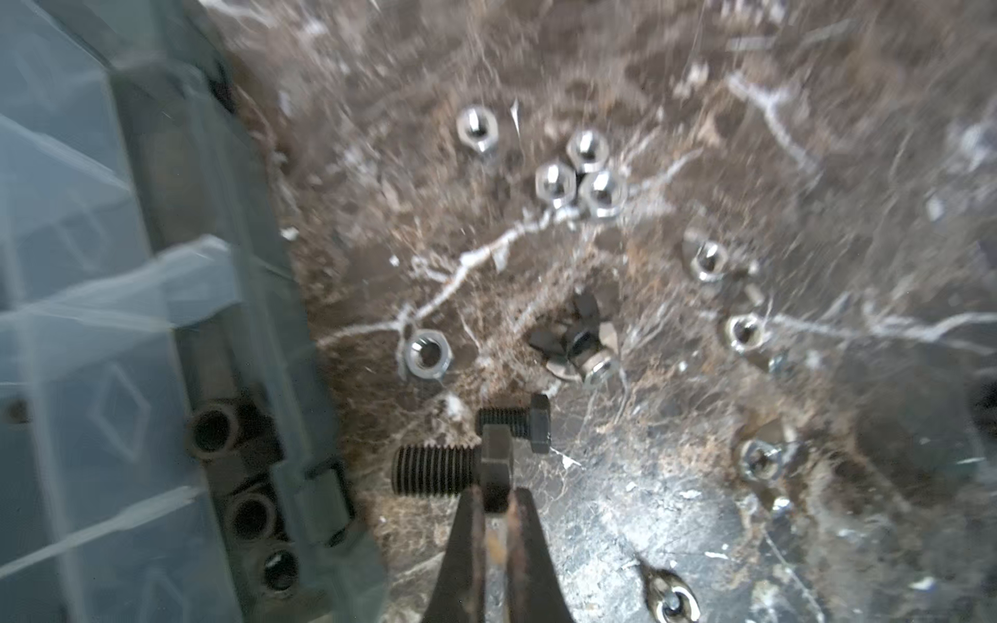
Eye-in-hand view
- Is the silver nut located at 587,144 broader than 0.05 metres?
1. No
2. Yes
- 1
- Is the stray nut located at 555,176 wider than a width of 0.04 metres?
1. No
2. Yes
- 1
